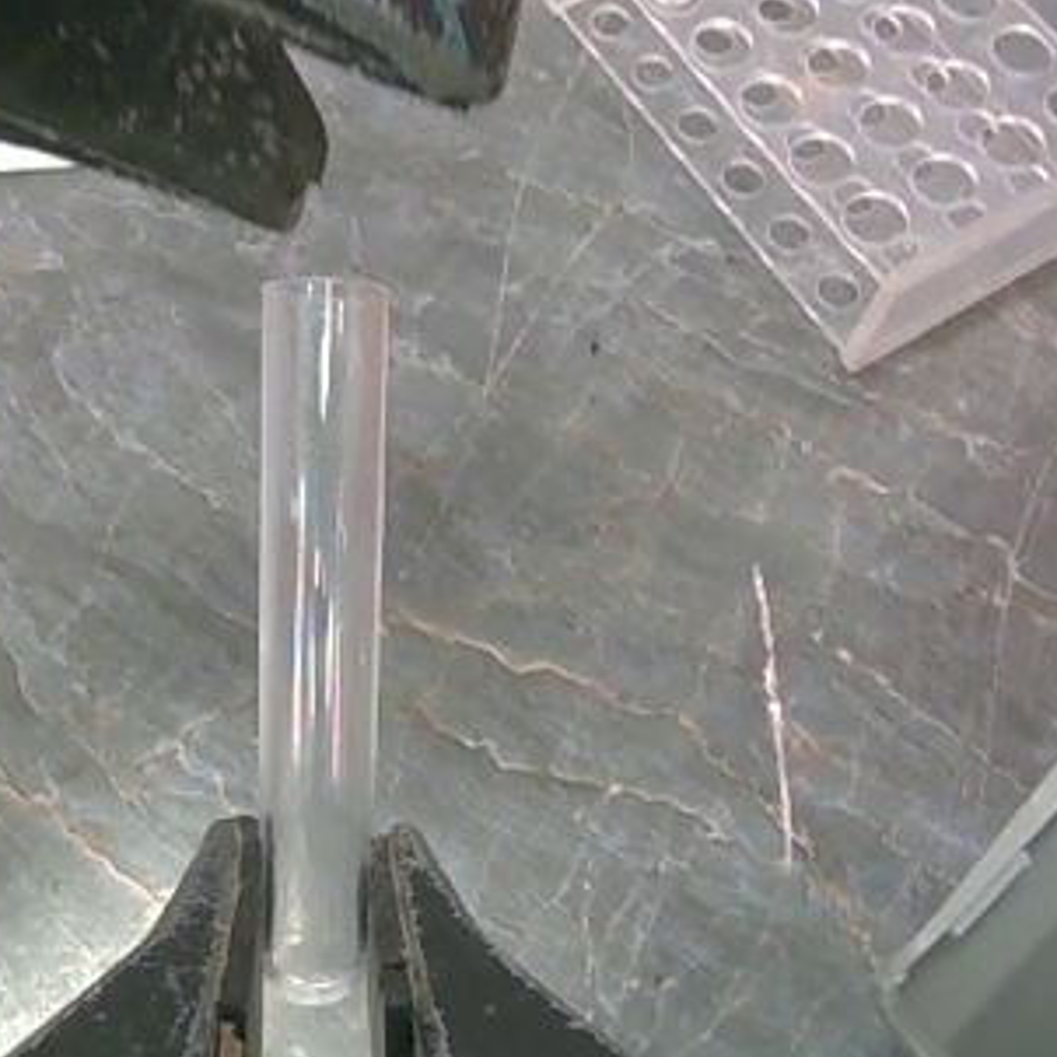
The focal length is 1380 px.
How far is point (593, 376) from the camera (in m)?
0.325
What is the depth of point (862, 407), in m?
0.320
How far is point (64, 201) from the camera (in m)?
0.346
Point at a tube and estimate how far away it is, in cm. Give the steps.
Pixel: (323, 327)
Opposite edges: (315, 1002), (326, 282)
Span in the image = √((326 - 315)² + (1002 - 282)²) = 720 px
Actual span ≈ 7.7 cm
Distance from the camera = focal length · actual span / span in the image = 1380 · 7.7 / 720 = 14.8 cm
